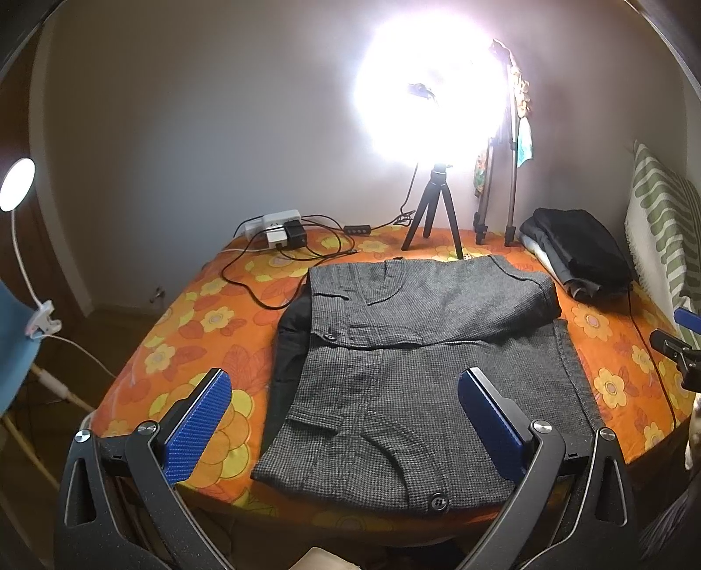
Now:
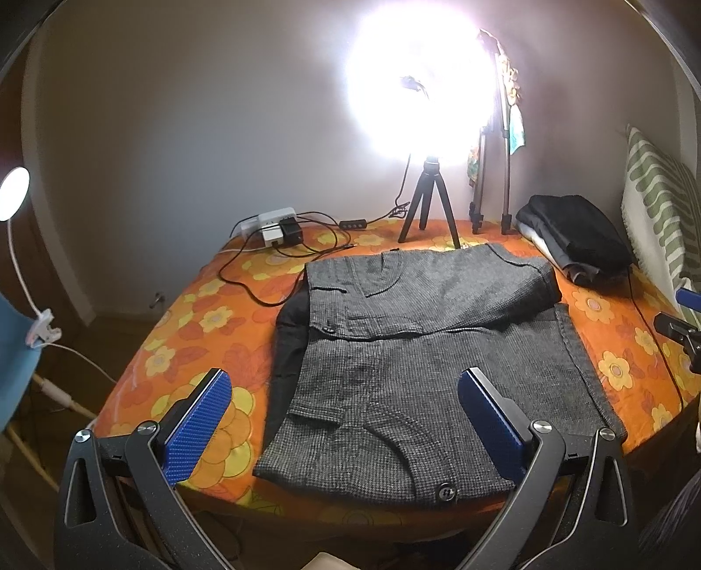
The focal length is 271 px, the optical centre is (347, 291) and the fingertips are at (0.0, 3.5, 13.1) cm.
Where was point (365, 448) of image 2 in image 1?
[361, 456]
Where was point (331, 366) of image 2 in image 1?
[330, 374]
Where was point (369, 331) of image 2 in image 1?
[370, 340]
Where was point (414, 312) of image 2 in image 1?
[414, 323]
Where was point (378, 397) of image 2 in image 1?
[376, 407]
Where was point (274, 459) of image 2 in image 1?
[272, 463]
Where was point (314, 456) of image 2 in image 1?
[311, 461]
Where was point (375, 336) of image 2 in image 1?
[375, 346]
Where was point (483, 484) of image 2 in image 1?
[474, 495]
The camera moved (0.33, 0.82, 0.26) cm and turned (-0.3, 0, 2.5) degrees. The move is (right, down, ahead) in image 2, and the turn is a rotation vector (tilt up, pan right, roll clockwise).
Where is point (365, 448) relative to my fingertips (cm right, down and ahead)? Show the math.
Same point in image 1: (361, 456)
Lens distortion: too large to triangulate
Depth by eye ≈ 20.4 cm
Right of the camera ≈ 1.5 cm
Down from the camera ≈ 13.4 cm
Offset = (right, down, depth) − fingertips = (1.5, 13.4, 20.4) − (0.0, 3.5, 13.1) = (1.5, 9.9, 7.3) cm
Would the fingertips close on that exact spot? no
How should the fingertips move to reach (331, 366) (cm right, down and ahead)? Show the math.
Same point in image 1: (330, 374)
Lens distortion: small
Corrected for the turn = (330, 374) rotated by (0.3, 0, -2.5) degrees = (334, 373)
Shift in y = 373 − 366 = 7 px, too small to triangulate
Depth by eye ≈ 27.3 cm
Right of the camera ≈ -1.7 cm
Down from the camera ≈ 7.8 cm
Offset = (right, down, depth) − fingertips = (-1.7, 7.8, 27.3) − (0.0, 3.5, 13.1) = (-1.7, 4.3, 14.2) cm
Would the fingertips close on that exact spot? no
